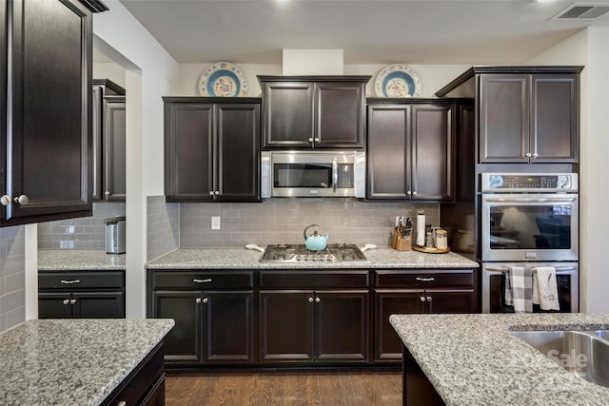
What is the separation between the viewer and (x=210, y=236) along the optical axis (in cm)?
330

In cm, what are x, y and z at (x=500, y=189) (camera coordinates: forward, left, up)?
(257, -158, 11)

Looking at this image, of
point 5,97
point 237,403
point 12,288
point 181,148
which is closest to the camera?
point 5,97

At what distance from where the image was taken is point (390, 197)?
9.80 ft

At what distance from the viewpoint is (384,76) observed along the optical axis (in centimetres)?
329

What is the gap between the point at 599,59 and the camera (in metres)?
2.59

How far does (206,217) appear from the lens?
331 centimetres

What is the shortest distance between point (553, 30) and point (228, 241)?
11.4 ft

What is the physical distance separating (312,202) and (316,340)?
1.34 meters

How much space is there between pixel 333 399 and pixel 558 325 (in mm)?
1601

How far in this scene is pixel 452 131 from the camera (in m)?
2.93

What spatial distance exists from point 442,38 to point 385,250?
198 cm

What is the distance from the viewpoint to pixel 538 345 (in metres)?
1.34

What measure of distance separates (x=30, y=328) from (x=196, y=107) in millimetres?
2095

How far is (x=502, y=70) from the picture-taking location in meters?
2.58

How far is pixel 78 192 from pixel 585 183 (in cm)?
342

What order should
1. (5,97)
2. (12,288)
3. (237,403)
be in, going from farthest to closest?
(237,403) → (12,288) → (5,97)

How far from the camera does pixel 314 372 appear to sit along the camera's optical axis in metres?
2.68

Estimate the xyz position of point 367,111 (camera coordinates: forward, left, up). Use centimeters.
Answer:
(294, -58, 84)

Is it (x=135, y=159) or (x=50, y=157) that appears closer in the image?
(x=50, y=157)

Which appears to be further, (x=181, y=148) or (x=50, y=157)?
(x=181, y=148)

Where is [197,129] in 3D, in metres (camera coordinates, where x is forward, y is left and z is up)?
(2.93, 0.98, 0.67)
